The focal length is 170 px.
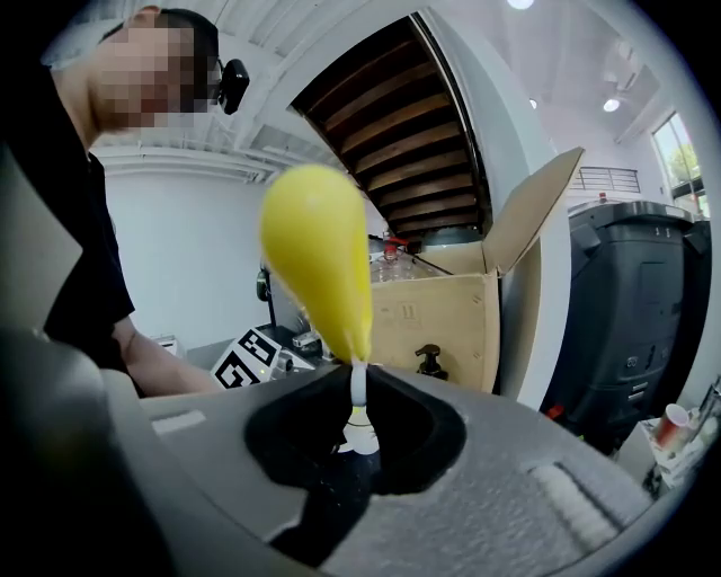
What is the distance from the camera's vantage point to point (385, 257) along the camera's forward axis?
83.9cm

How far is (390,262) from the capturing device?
798 millimetres

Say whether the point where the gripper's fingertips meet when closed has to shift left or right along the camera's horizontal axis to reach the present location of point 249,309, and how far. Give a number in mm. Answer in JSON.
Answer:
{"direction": "left", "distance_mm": 1548}

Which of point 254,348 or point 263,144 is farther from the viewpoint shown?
point 263,144

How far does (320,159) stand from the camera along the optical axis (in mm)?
2140

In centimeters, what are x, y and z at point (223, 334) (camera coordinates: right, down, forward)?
(-180.3, 67.9, 181.7)

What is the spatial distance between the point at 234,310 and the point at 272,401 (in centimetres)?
253.7

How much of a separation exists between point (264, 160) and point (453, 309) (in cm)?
264.3

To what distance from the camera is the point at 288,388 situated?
6.5 centimetres

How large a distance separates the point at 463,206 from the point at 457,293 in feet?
6.581

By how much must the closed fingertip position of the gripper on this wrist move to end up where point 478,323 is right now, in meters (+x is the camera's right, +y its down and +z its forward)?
(0.226, 0.024, 0.168)

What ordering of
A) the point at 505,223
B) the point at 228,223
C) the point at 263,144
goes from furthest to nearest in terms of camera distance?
the point at 228,223, the point at 263,144, the point at 505,223

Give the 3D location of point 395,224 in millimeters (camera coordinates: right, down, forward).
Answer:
(536, -884, 2486)

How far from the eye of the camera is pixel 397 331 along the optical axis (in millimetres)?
401

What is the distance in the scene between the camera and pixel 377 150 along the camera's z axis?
4.991 ft

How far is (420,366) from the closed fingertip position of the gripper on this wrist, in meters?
0.302

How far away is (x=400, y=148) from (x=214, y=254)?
246.7 cm

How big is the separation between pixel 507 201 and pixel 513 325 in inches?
20.75

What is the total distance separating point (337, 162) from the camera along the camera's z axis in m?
2.287

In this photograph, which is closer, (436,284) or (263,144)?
(436,284)

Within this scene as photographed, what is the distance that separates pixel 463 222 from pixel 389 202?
1.001m

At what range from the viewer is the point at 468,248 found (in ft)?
2.318

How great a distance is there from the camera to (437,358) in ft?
1.133

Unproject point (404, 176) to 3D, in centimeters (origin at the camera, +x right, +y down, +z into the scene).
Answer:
(47.8, -115.4, 163.4)

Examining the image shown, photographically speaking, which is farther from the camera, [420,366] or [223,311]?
[223,311]

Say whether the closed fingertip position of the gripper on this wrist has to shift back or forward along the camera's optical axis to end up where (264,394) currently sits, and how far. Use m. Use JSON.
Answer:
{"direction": "back", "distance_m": 0.050}

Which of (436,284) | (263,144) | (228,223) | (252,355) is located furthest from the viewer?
(228,223)
